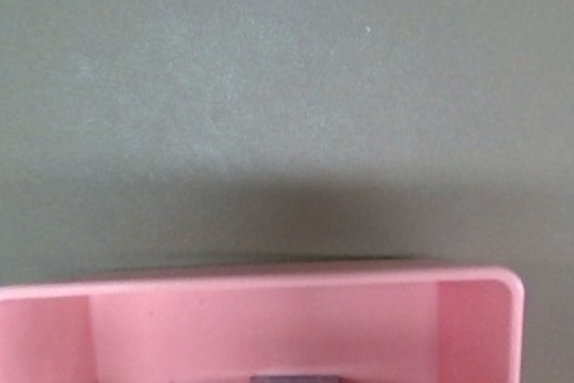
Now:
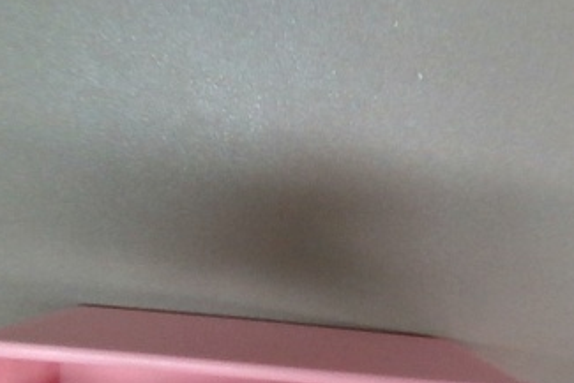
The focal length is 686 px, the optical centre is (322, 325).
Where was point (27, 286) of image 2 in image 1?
[55, 262]
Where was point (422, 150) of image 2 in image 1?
[380, 94]
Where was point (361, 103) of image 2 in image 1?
[320, 60]
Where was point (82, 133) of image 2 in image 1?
[84, 121]
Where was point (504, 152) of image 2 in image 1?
[452, 85]
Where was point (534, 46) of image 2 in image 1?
out of view
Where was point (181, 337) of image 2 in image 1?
[191, 274]
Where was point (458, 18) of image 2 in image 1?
out of view
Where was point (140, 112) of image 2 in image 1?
[131, 95]
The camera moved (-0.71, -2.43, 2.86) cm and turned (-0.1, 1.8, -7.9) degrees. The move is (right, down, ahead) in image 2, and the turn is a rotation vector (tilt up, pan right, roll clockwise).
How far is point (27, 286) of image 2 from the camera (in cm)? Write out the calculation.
Same point in image 1: (55, 262)
Lens distortion: small
Corrected for the turn = (55, 262) rotated by (0.1, -1.8, 7.9) degrees = (41, 222)
Parallax in y = 222 - 286 = -64 px
Pixels from centre = 222 - 325 = -103 px
Depth = (focal length * move down - pixels from centre * move ahead) / parallax = (686 * (-2.43) - (-103) * 2.86) / (-64) = (-1666.98 - (-294.58)) / (-64) = -1372.4 / (-64) = 21.4 cm
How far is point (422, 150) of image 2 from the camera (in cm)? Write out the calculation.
Same point in image 1: (380, 94)
Lens distortion: small
Corrected for the turn = (380, 94) rotated by (0.1, -1.8, 7.9) degrees = (390, 102)
Parallax in y = 102 - 150 = -48 px
Pixels from centre = 102 - 325 = -223 px
Depth = (focal length * move down - pixels from centre * move ahead) / parallax = (686 * (-2.43) - (-223) * 2.86) / (-48) = (-1666.98 - (-637.78)) / (-48) = -1029.2 / (-48) = 21.4 cm
